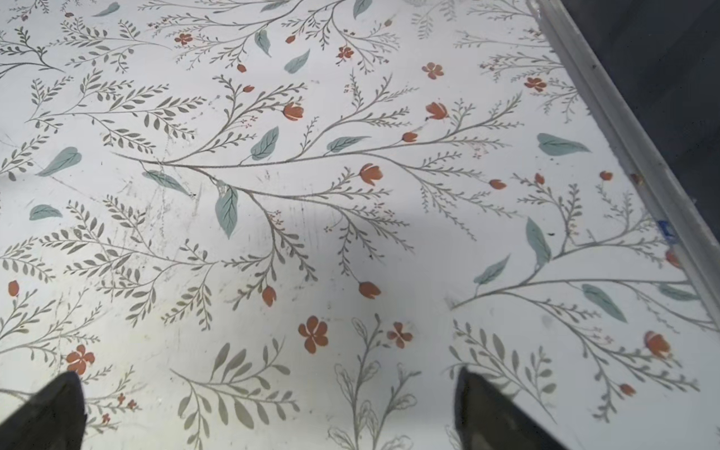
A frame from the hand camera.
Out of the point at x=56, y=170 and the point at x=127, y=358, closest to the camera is the point at x=127, y=358.
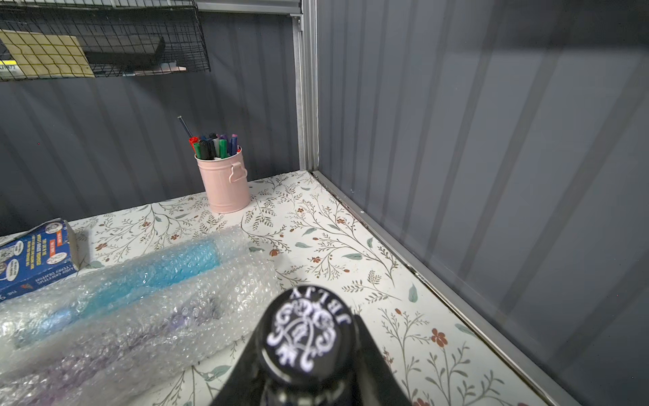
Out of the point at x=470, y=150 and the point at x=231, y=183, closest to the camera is the point at x=470, y=150.
